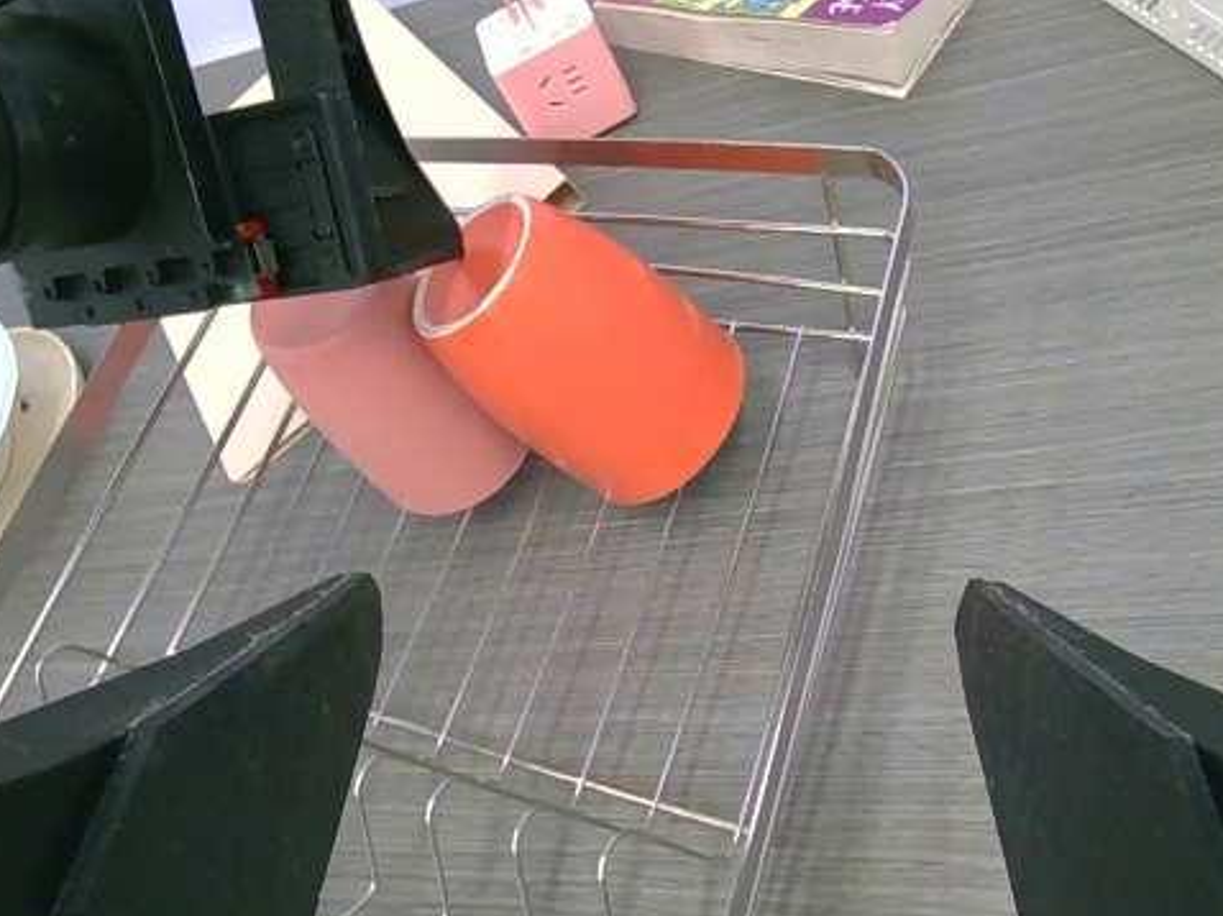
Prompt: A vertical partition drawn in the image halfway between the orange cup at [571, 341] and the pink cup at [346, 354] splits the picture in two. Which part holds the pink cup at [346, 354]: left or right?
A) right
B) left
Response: B

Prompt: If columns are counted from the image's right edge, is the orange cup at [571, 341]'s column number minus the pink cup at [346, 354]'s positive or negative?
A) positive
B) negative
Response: B

